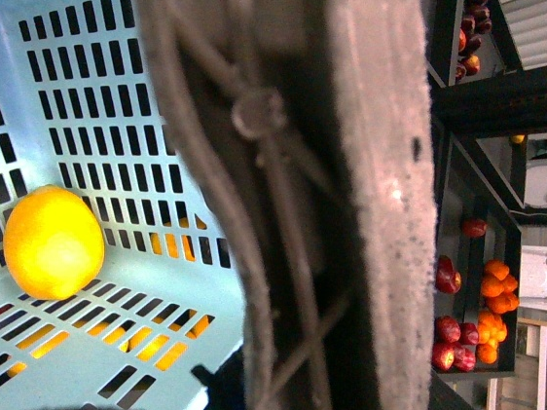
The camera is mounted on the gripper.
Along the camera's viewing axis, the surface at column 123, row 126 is 10.5 inches out.
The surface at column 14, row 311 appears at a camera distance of 10.9 inches.
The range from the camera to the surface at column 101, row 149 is 11.2 inches.
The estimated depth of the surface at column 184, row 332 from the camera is 9.7 inches.
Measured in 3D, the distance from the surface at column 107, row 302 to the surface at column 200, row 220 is 3.6 inches.
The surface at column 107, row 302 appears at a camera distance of 11.1 inches.
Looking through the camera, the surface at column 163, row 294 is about 11.2 inches away.
